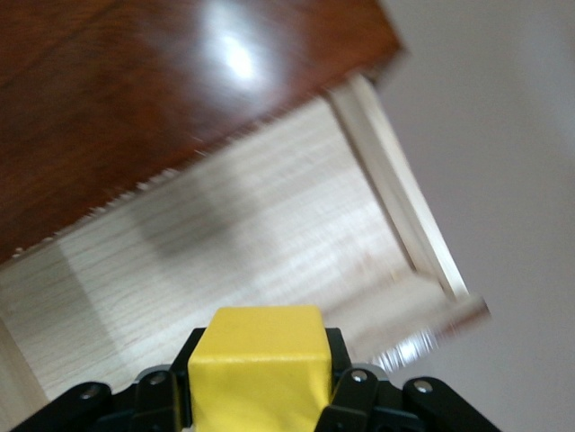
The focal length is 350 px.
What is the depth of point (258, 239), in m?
0.27
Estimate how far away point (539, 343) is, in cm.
40.1
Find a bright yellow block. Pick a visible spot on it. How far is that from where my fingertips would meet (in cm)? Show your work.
Where the fingertips would meet: pixel (266, 344), depth ≈ 16.4 cm
Bright yellow block: pixel (260, 364), depth ≈ 11.6 cm
Forward = object depth - fingertip depth = 11.6 - 16.4 = -4.8 cm
Right of the fingertips ≈ 0.1 cm
Down from the fingertips ≈ -1.1 cm
Distance = sqrt(forward^2 + right^2 + down^2) = sqrt((-4.8)^2 + 0.1^2 + (-1.1)^2) = 4.9 cm
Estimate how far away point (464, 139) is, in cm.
40.0
